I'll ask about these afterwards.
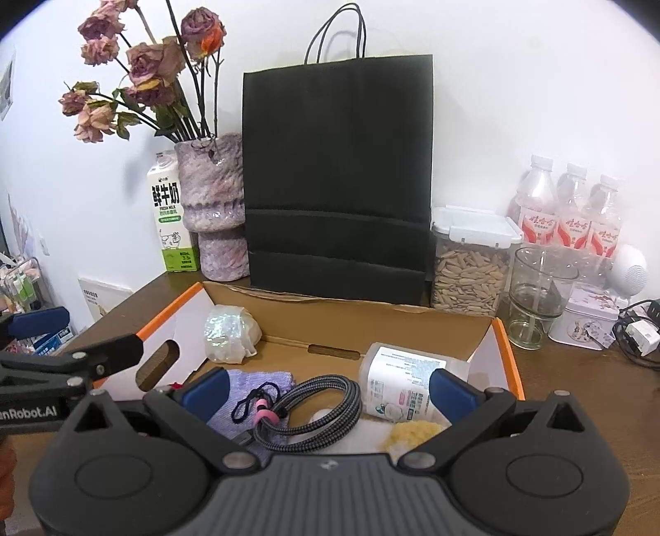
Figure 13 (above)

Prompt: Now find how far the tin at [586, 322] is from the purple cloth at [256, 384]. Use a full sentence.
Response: The purple cloth at [256, 384] and the tin at [586, 322] are 415 millimetres apart.

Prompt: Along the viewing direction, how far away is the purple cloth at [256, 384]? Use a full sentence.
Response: The depth of the purple cloth at [256, 384] is 289 millimetres.

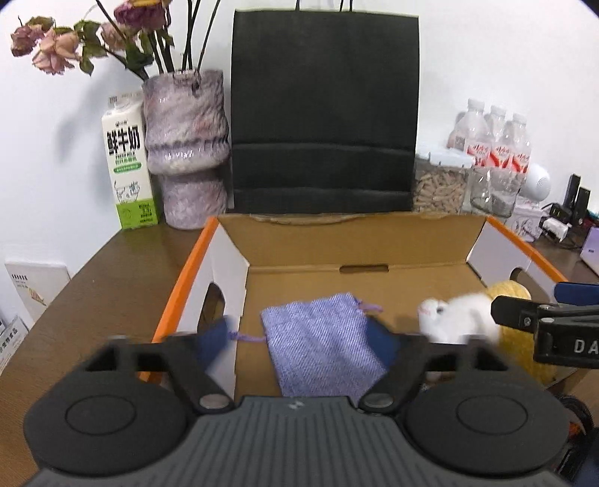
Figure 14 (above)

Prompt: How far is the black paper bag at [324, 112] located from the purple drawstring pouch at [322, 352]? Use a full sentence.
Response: The purple drawstring pouch at [322, 352] lies at a distance from the black paper bag at [324, 112] of about 294 millimetres.

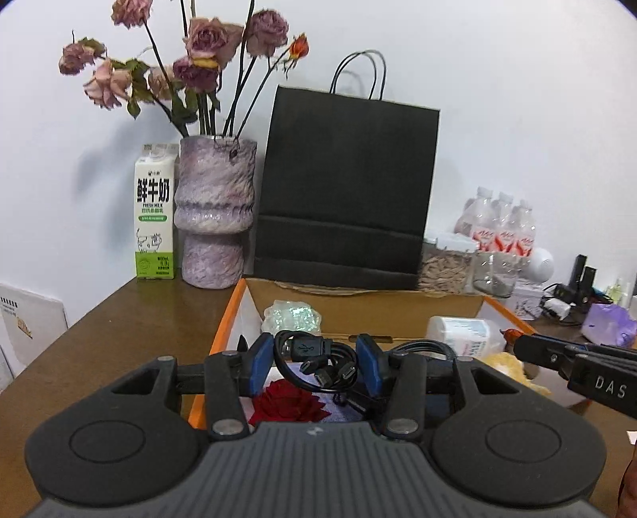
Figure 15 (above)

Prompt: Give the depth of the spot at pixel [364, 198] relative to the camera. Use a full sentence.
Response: Measured from the camera, the spot at pixel [364, 198] is 433 millimetres away.

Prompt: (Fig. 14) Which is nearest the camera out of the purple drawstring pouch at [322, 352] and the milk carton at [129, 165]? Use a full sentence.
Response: Between the milk carton at [129, 165] and the purple drawstring pouch at [322, 352], the nearer to the camera turns out to be the purple drawstring pouch.

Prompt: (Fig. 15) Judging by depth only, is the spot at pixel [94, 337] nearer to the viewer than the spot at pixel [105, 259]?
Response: yep

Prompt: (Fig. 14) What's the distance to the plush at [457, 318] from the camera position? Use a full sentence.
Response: The range from the camera to the plush at [457, 318] is 177 millimetres.

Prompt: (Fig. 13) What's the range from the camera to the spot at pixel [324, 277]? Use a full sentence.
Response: The range from the camera to the spot at pixel [324, 277] is 427 millimetres.

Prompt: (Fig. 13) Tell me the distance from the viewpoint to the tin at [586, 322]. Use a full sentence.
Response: The depth of the tin at [586, 322] is 300 millimetres.

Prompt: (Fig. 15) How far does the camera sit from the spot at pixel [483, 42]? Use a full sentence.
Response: The depth of the spot at pixel [483, 42] is 431 millimetres.

